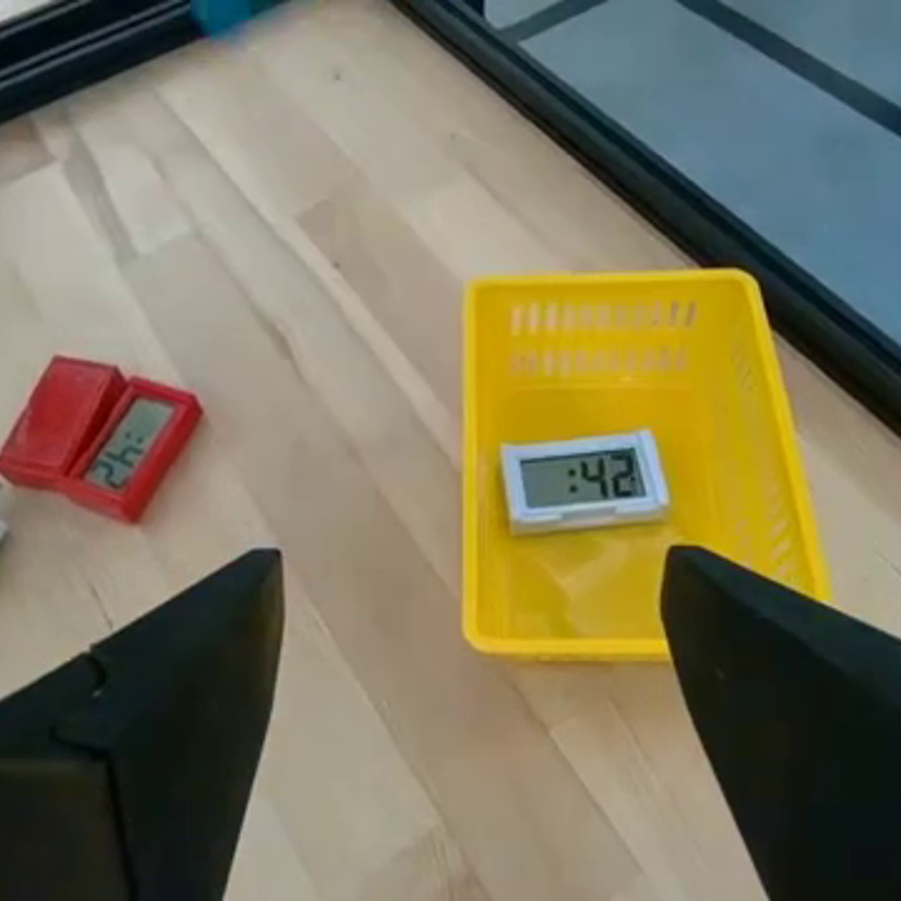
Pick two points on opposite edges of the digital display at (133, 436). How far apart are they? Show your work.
Real size ≈ 4.5 cm
Endpoints: (100, 486), (157, 401)
Apparent size = √((157 − 100)² + (486 − 401)²) = 102 px
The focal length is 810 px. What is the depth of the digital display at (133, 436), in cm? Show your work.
Distance = focal length × real size / apparent size = 810 × 4.5 / 102 = 35.7 cm
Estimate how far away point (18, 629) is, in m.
0.328
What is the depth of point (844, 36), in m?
1.802
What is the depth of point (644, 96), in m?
1.755
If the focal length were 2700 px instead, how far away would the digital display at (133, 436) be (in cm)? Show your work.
Distance = focal length × real size / apparent size = 2700 × 4.5 / 102 = 119.1 cm
